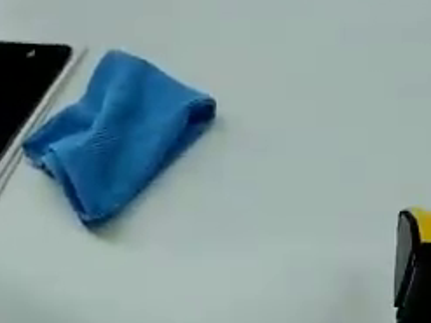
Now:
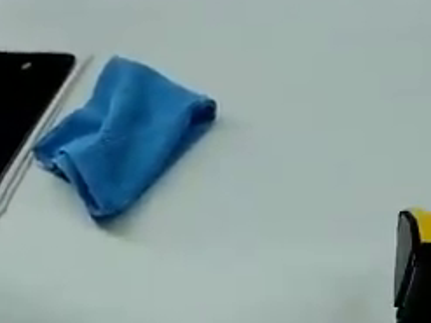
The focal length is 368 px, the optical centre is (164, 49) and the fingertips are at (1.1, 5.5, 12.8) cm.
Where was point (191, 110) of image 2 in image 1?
[188, 109]
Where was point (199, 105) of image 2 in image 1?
[198, 104]
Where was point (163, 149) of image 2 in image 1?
[158, 149]
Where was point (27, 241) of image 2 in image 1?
[15, 241]
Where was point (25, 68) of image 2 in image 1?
[29, 57]
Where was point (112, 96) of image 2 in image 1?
[106, 92]
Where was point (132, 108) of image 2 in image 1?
[126, 105]
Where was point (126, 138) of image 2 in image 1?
[119, 138]
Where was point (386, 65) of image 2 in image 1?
[395, 66]
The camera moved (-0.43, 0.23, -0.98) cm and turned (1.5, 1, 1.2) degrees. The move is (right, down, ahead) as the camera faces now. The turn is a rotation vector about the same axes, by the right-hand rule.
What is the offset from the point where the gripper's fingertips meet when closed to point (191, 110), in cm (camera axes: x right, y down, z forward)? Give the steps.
In image 1: (188, 109)
Lens distortion: small
Without the rotation = (188, 109) rotated by (-1.5, -1, -1.2) degrees = (183, 118)
Parallax in x = 183 - 191 = -8 px, too small to triangulate
Depth: about 20.7 cm
Right of the camera = (x - centre x) * depth / focal length = (191 - 164) * 20.7 / 368 = 1.5 cm
Down from the camera = (y - centre y) * depth / focal length = (110 - 49) * 20.7 / 368 = 3.4 cm
Offset = (right, down, depth) - fingertips = (1.5, 3.4, 20.7) - (1.1, 5.5, 12.8) = (0.4, -2.1, 7.9) cm
Would the fingertips close on that exact spot? no
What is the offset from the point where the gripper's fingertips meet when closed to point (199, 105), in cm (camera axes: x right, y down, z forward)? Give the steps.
In image 1: (198, 104)
Lens distortion: small
Without the rotation = (198, 104) rotated by (-1.5, -1, -1.2) degrees = (193, 113)
Parallax in y = 113 - 105 = 8 px, too small to triangulate
Depth: about 20.7 cm
Right of the camera = (x - centre x) * depth / focal length = (199 - 164) * 20.7 / 368 = 2.0 cm
Down from the camera = (y - centre y) * depth / focal length = (105 - 49) * 20.7 / 368 = 3.1 cm
Offset = (right, down, depth) - fingertips = (2.0, 3.1, 20.7) - (1.1, 5.5, 12.8) = (0.9, -2.4, 7.9) cm
Would the fingertips close on that exact spot? no
